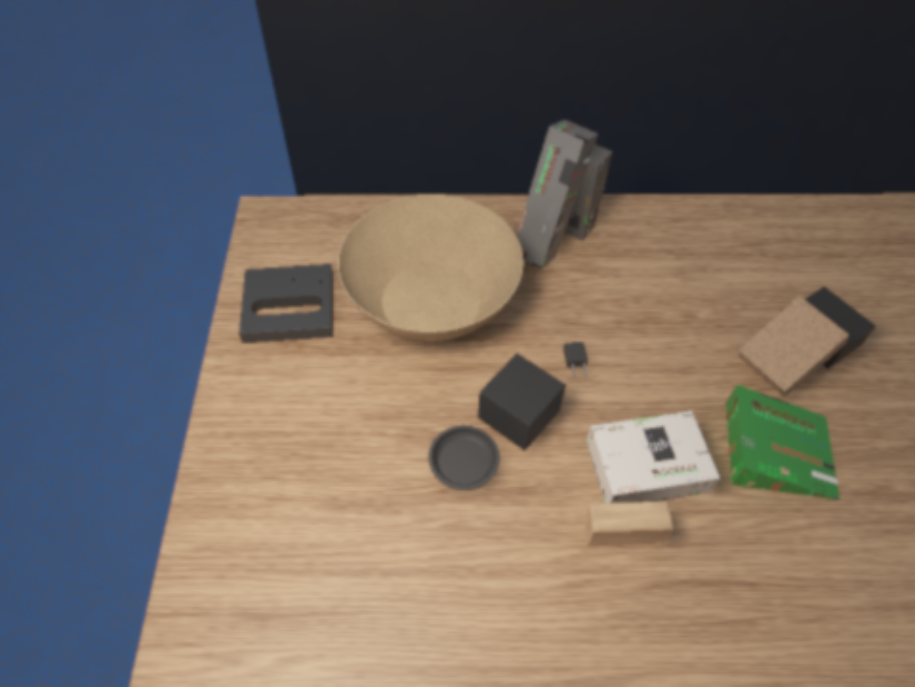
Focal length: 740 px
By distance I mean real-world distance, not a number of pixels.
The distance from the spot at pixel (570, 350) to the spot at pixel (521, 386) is 10 cm.
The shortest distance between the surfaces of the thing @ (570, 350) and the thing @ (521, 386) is 4 cm.
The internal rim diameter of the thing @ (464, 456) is 6 cm.
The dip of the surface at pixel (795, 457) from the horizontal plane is 20 deg.
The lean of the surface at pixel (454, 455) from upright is 89 deg.
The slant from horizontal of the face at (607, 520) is 1 deg.
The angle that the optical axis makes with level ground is 54 deg.
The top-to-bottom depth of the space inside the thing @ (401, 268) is 7 cm.
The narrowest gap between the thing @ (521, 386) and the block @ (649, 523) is 9 cm.
